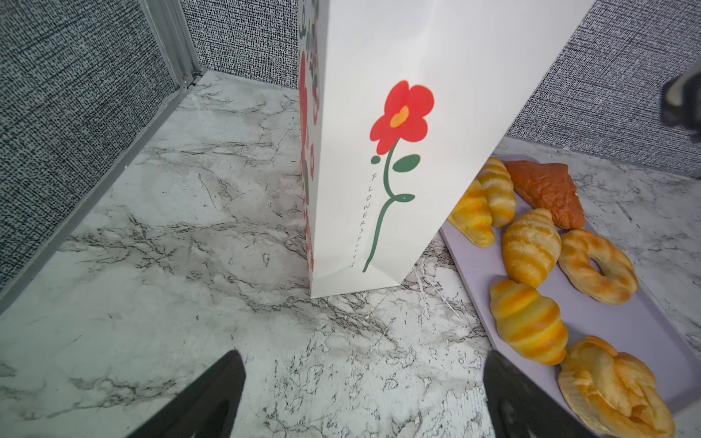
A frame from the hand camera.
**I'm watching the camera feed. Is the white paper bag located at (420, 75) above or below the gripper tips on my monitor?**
Above.

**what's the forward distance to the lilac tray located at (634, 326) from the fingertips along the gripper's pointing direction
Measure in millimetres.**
171 mm.

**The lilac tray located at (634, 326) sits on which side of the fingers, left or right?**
Right.

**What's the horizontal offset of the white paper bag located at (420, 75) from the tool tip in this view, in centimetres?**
Right: 2.7 cm.

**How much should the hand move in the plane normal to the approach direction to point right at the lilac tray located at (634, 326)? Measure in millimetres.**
Right: 370 mm, down: 174 mm.

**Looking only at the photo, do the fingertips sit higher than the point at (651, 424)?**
Yes.

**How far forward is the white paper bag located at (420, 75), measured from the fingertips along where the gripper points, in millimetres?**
62 mm.

